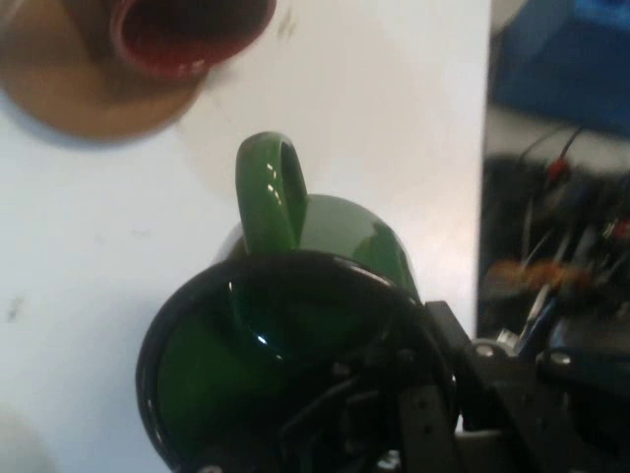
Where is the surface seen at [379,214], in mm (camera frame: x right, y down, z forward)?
(43, -14, 403)

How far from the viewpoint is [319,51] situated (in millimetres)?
426

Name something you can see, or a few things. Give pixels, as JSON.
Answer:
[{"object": "green mug", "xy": [296, 326]}]

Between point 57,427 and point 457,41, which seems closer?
point 57,427

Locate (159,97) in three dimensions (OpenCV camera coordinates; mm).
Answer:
(-104, -92, 398)

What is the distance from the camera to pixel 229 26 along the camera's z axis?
1.242 feet

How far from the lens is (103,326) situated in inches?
14.74

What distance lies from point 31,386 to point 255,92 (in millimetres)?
237

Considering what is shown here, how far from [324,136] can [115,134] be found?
138 mm

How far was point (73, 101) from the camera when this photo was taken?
390 millimetres

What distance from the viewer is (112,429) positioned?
0.36 metres

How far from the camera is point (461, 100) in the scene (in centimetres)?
42.6

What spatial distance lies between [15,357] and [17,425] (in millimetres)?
40

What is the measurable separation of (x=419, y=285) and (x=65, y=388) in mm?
232

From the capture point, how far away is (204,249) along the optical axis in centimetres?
38.9

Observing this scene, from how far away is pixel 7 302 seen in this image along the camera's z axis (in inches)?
14.68
